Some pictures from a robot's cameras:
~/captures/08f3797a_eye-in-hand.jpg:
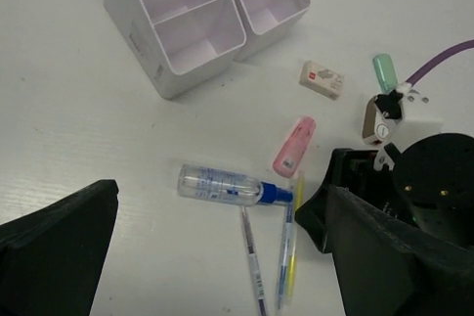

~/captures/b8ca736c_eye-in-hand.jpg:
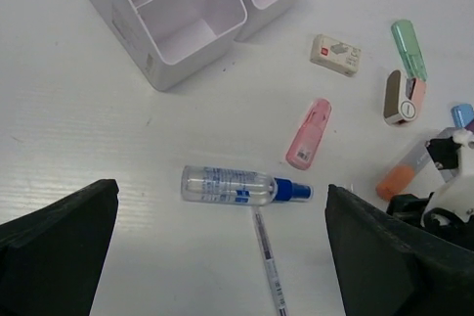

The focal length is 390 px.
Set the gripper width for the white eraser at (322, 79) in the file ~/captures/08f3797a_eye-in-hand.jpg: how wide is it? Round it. 3 cm.
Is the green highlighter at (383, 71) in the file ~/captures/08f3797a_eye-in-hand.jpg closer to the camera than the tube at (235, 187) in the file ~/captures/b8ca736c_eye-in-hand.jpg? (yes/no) No.
